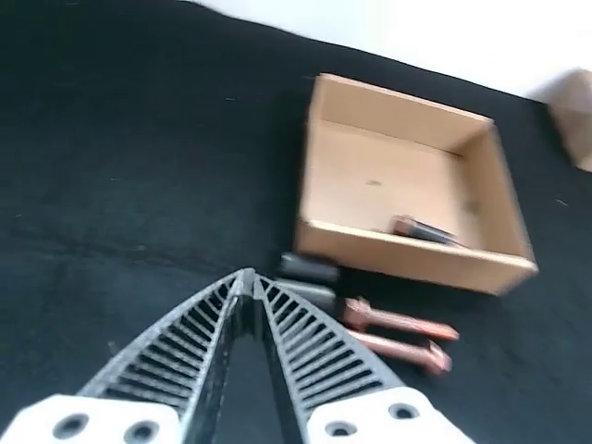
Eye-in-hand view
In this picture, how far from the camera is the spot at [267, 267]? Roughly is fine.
26 cm

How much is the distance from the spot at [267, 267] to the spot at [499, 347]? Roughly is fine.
16 cm

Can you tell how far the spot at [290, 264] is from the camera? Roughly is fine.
26 cm

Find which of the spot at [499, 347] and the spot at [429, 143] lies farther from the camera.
the spot at [429, 143]

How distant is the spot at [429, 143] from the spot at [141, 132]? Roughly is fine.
24 cm

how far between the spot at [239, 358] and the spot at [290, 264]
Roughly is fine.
6 cm

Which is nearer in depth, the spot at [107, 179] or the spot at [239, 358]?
the spot at [239, 358]

